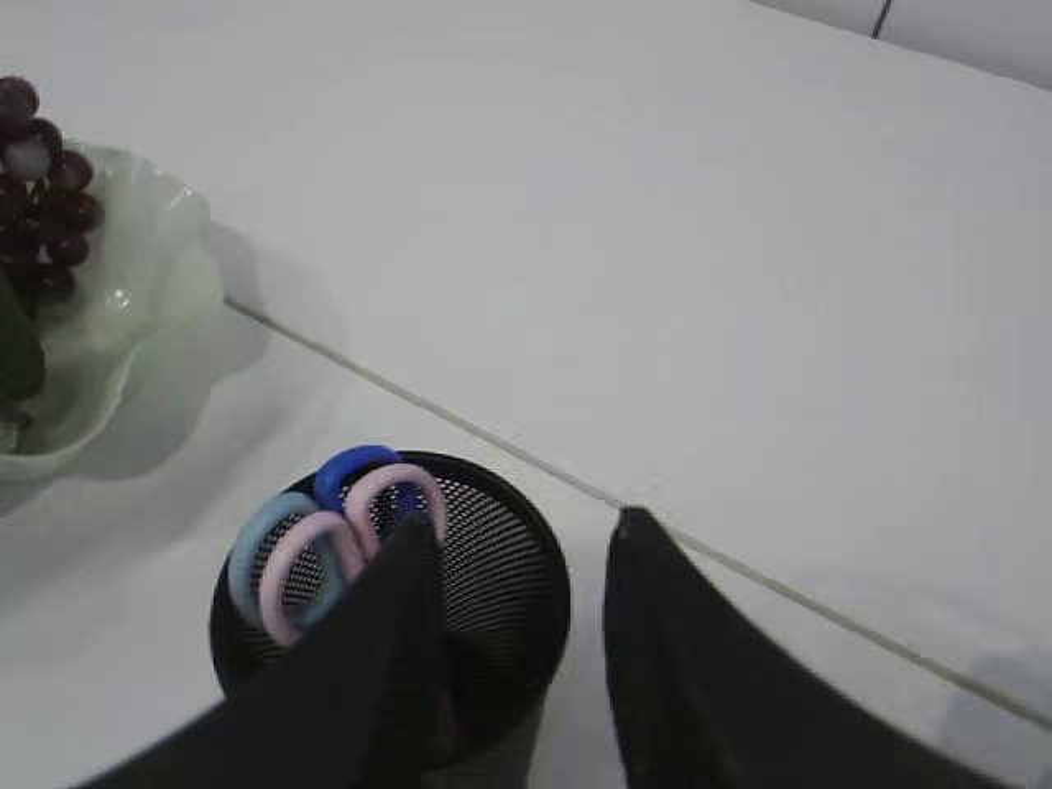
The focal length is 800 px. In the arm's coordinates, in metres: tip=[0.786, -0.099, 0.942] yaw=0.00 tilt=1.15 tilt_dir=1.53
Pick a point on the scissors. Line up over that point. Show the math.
Scissors: at (339, 528)
Going straight down, the gripper lands at: (480, 712)
Gap right in the image ≈ -0.035 m
Gap up in the image ≈ 0.035 m
Image right, in the arm's axes = (cos(yaw), sin(yaw)) = (cos(0.00), sin(0.00)) = (1.000, 0.000)
Image up, in the arm's axes = (-sin(yaw), cos(yaw)) = (0.000, 1.000)
Move = gap right × image right + gap up × image up = -0.035 × (1.000, 0.000) + 0.035 × (0.000, 1.000) = (-0.035, 0.035) m
New position = tip + move = (0.786, -0.099) + (-0.035, 0.035) = (0.751, -0.064) m
Distance to move = √((-0.035)² + 0.035²) = 0.049 m
Lined up already (within 0.02 m)? 0.049 ≥ 0.02, so no
